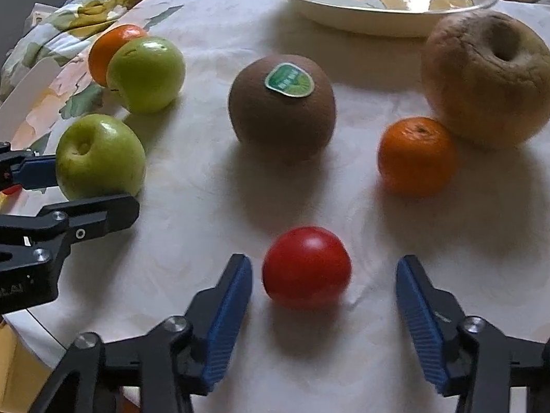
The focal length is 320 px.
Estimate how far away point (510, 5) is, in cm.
25.2
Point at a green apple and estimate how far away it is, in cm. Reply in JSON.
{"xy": [100, 158], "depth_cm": 12.3}
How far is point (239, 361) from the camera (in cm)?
10.7
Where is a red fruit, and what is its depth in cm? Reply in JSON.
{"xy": [308, 266], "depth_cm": 10.6}
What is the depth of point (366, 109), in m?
0.176
